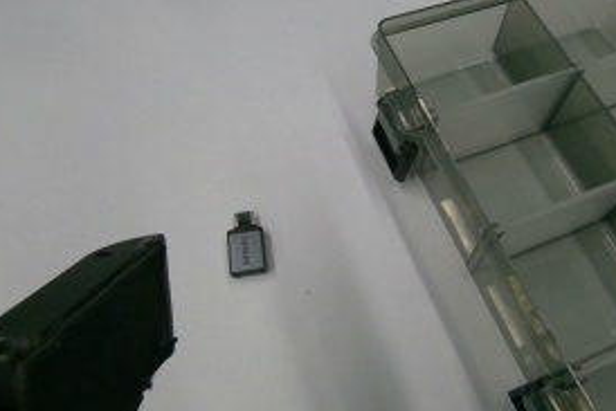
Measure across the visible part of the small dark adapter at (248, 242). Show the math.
Actual size ≈ 1.4 cm
Endpoints: (227, 245), (263, 241)
Size in the image = √((263 − 227)² + (245 − 241)²) = 36 px
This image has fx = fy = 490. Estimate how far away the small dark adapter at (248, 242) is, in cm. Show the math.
Depth = focal length × actual size ÷ size in the image = 490 × 1.4 ÷ 36 = 19.1 cm
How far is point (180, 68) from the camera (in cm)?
24.0
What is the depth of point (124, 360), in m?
0.073
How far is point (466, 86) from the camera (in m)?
0.232
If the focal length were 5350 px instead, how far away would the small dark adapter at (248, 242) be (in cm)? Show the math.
Depth = focal length × actual size ÷ size in the image = 5350 × 1.4 ÷ 36 = 208.1 cm
